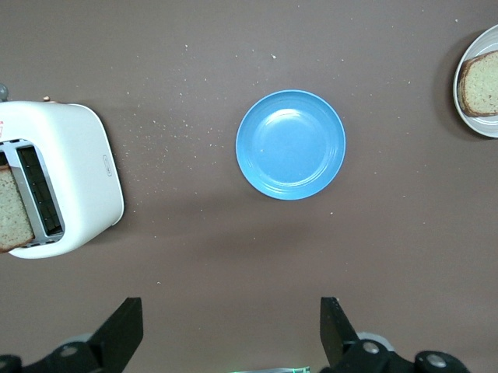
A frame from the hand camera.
[request] Would a person carrying the blue plate at pixel (291, 137) over to the bread slice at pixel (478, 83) have to move it toward the right or the left side of the photo?
[reply] Right.
[request] Check this for me: is the blue plate at pixel (291, 137) narrower than 30cm?
[reply] Yes.
